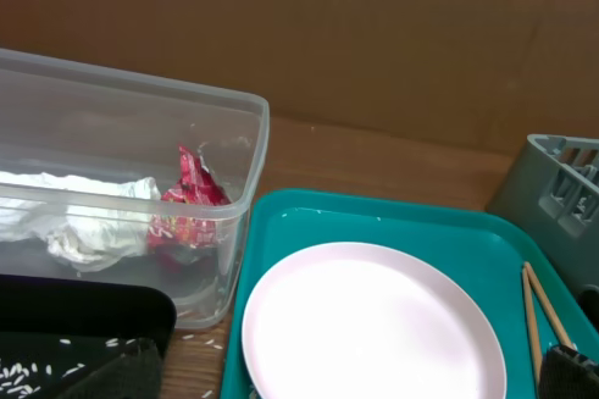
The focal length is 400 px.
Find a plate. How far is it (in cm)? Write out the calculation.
Position in the image: (373, 354)
Edge pixels: (242, 341), (497, 341)
Size in the image = 497 - 242 = 255 px
Actual size: about 18.4 cm
Depth = focal length * actual size / size in the image = 400 * 18.4 / 255 = 28.9 cm
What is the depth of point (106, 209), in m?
0.21
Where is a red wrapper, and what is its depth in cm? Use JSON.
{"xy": [176, 232], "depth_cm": 22.5}
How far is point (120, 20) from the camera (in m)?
0.52
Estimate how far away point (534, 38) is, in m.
0.56
